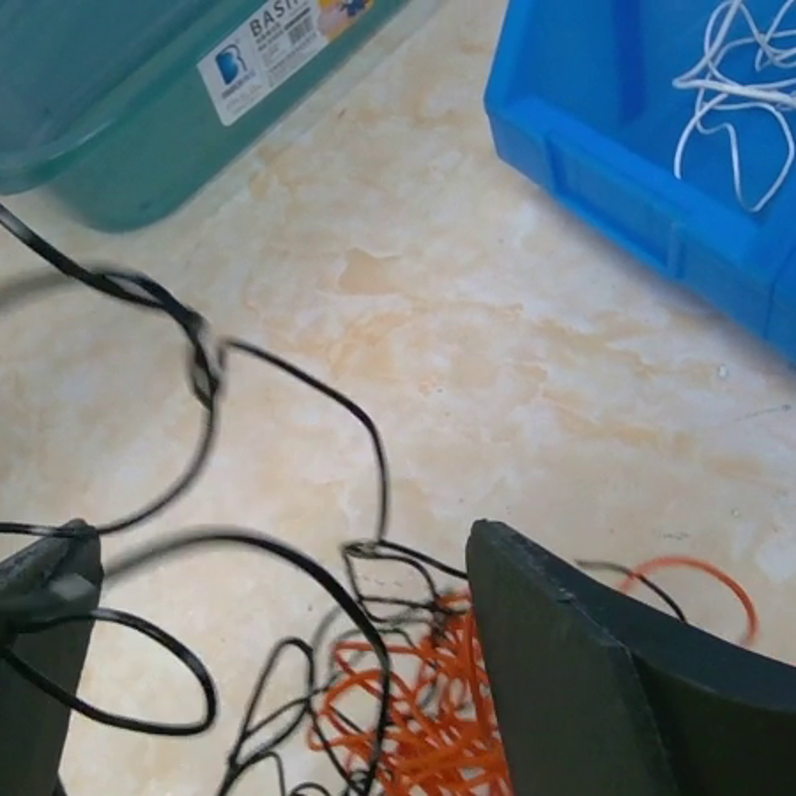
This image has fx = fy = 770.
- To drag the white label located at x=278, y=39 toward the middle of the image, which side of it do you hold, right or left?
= right
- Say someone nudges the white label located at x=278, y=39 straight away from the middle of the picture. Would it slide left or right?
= left
